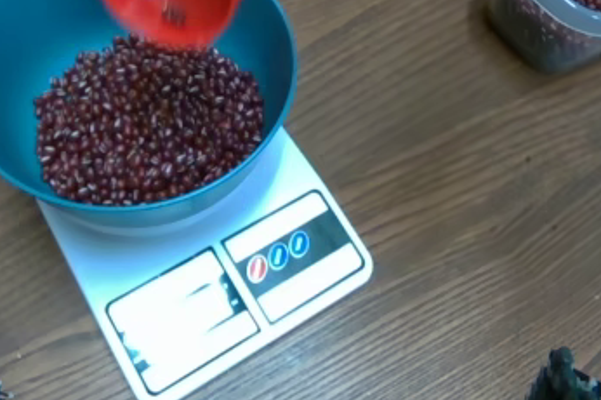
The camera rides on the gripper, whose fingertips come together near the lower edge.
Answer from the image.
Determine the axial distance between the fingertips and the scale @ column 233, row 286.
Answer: I'd say 7.5 inches.
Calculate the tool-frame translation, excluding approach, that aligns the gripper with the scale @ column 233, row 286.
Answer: The gripper should go 0.8 inches left and 4.5 inches down.
